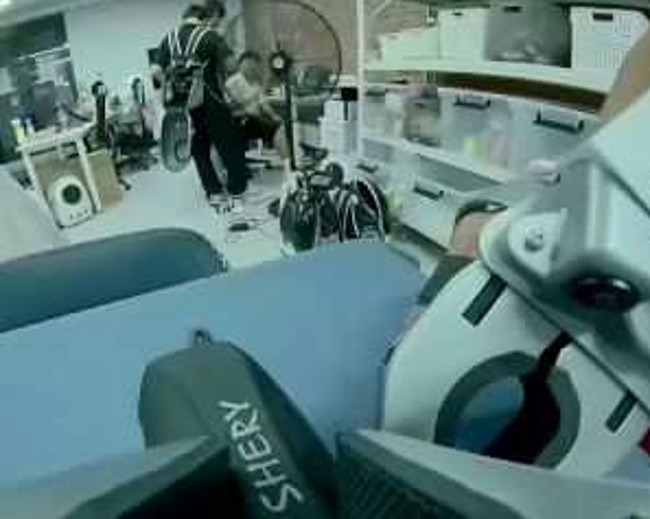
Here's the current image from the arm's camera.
What distance separates the case at (x=239, y=454) from the camera? I need it in millimetres. 100 mm.
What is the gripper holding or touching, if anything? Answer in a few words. A dark grey case-like object
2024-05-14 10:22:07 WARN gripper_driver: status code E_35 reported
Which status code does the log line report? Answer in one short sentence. The log line reports status code E_35.
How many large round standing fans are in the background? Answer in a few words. One fan
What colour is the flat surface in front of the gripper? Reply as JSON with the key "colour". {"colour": "blue"}
Measure how far the case at (x=239, y=454) and the spot at pixel (x=106, y=358) are from each other. I need it in millimetres. 162 mm.
